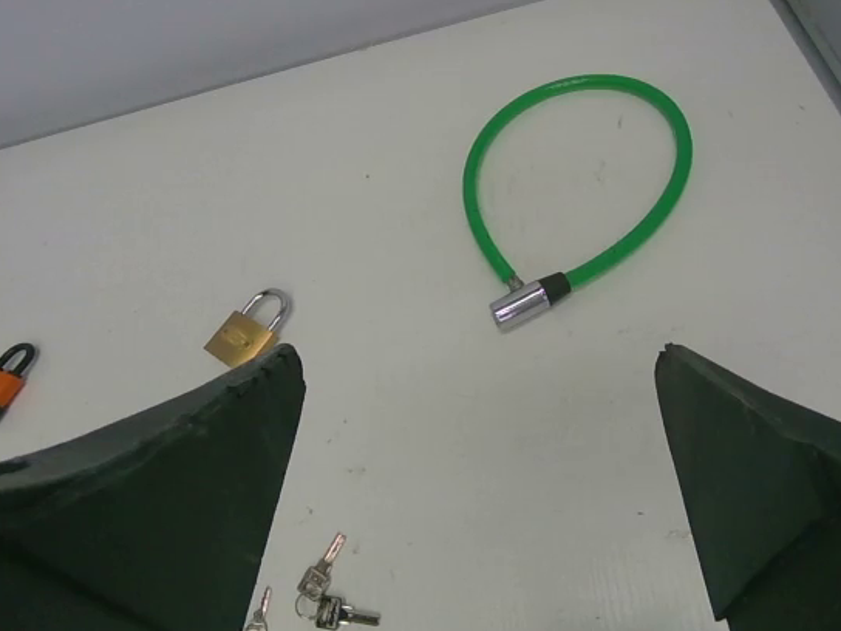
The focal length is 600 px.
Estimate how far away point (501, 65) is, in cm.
58.6
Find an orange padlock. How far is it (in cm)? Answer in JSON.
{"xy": [5, 381], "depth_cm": 50.0}
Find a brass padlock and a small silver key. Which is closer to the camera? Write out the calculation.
Brass padlock: pixel (241, 339), depth ≈ 46.5 cm
Small silver key: pixel (258, 628), depth ≈ 36.6 cm
Comparison: 36.6 < 46.5
Closer: small silver key
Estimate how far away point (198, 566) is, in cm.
9.5
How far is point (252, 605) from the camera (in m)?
0.376
